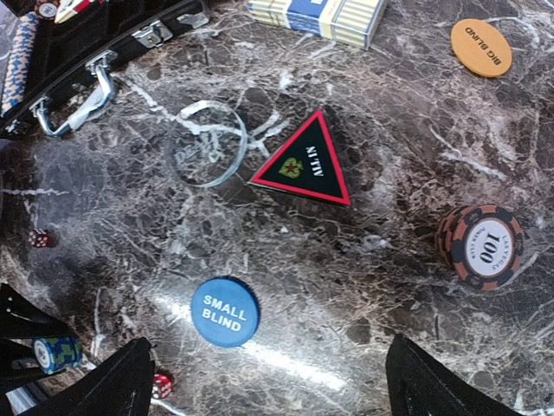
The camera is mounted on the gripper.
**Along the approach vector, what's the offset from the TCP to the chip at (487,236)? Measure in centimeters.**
3.3 cm.

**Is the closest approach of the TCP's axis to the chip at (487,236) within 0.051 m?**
Nope.

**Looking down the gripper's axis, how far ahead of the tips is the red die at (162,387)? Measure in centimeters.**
4.9 cm.

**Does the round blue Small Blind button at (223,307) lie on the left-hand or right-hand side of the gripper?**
Left.

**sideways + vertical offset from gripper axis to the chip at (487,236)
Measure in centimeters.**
Right 10.0 cm; up 2.8 cm.

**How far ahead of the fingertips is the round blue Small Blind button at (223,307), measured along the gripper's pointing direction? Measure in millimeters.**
77 mm.

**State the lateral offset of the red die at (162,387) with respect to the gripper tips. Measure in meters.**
Left 0.082 m.

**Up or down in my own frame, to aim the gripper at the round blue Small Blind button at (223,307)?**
Down.

